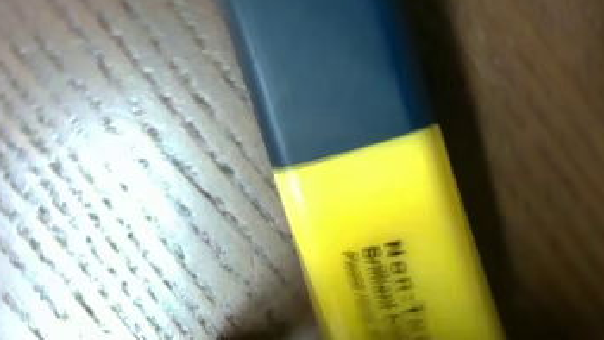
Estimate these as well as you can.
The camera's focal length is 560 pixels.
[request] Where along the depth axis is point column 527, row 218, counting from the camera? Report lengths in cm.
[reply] roughly 8.8 cm
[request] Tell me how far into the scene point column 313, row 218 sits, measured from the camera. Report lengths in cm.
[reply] roughly 7.9 cm
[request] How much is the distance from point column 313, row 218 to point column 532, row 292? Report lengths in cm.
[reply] roughly 4.1 cm
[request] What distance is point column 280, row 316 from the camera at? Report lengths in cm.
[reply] roughly 9.7 cm
